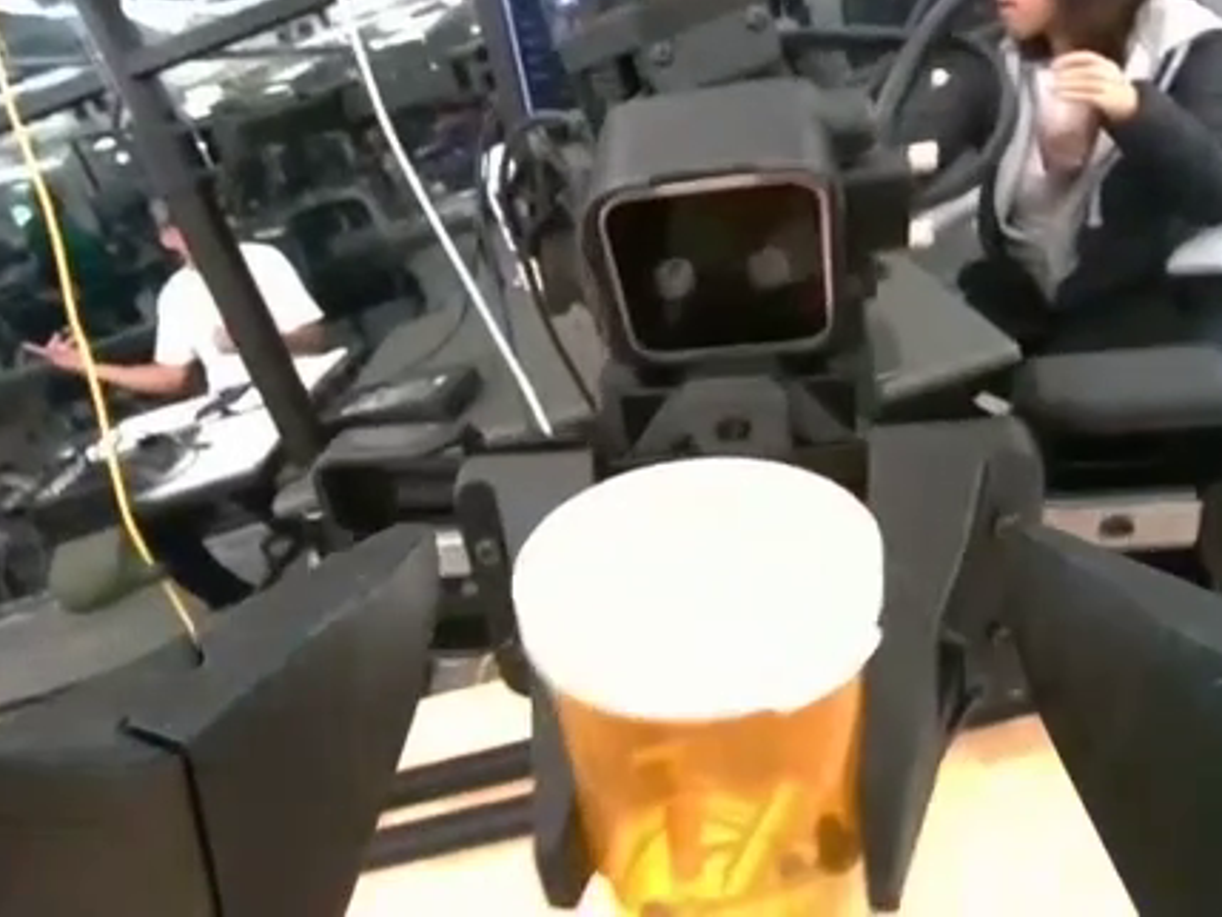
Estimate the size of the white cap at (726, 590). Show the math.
Real size ≈ 4.4 cm
Edges: (514, 590), (881, 590)
Size in pixels = 881 - 514 = 367 px
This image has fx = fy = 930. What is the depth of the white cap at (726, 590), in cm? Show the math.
Depth = focal length × real size / size in pixels = 930 × 4.4 / 367 = 11.1 cm
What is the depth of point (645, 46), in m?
0.228
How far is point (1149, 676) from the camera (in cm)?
7.9
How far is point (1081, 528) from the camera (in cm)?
17.9
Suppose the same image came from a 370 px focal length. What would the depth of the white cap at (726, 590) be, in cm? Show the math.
Depth = focal length × real size / size in pixels = 370 × 4.4 / 367 = 4.4 cm
